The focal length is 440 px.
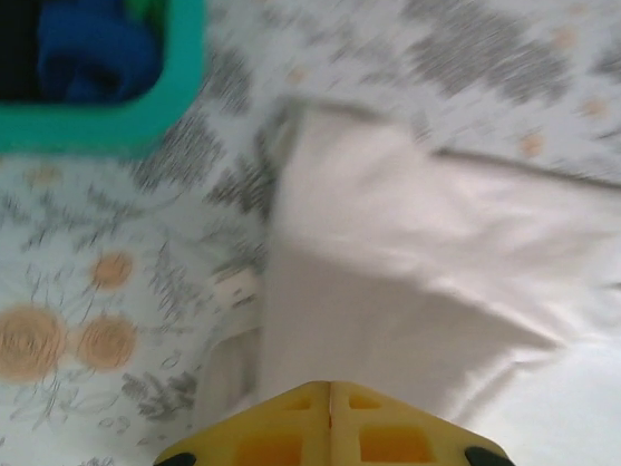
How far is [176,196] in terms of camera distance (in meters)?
0.252

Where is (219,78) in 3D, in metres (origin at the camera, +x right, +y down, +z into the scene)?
(-0.057, -0.096, 0.273)

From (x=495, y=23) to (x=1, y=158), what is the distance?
331 millimetres

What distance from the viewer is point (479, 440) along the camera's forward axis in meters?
0.065

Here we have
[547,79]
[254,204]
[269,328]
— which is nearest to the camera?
[269,328]

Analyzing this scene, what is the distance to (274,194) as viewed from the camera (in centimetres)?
26.0

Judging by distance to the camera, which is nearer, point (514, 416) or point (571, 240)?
point (514, 416)

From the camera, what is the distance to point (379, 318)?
236 millimetres

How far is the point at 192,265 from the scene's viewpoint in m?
0.244

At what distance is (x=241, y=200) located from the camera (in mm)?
257

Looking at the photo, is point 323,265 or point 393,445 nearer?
point 393,445

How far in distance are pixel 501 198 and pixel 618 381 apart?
133 mm

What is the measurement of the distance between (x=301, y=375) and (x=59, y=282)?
13.8 cm

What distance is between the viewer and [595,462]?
0.802 feet

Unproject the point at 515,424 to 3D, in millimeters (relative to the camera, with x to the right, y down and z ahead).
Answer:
(119, 111, 244)

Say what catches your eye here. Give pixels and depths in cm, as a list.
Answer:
- t-shirt (429, 253): 24.6 cm

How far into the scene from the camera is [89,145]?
5.87 inches

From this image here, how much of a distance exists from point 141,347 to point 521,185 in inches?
9.89
